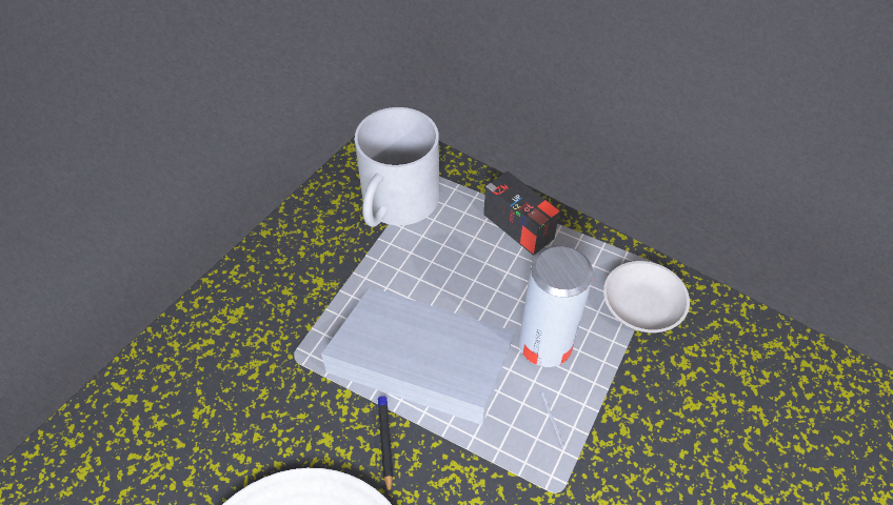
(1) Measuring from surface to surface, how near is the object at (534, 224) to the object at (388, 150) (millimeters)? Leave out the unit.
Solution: 54
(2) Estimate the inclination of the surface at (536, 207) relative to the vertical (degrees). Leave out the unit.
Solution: 90
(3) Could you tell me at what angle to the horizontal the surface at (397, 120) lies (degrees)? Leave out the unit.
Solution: 90
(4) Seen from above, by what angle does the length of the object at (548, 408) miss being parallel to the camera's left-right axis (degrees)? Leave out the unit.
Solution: 74
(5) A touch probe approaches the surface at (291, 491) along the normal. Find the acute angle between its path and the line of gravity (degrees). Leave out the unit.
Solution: 21
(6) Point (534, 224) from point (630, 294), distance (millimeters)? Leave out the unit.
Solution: 123
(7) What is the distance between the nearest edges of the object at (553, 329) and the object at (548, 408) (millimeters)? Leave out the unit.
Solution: 26
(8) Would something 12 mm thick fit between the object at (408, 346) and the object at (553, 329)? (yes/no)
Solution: no
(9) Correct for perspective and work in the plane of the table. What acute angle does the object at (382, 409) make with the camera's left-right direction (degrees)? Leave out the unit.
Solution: 83
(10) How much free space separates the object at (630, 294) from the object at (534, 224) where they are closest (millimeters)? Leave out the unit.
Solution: 76
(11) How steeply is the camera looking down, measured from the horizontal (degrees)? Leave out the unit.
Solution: 54
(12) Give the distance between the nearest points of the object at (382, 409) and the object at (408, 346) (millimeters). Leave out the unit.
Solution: 6
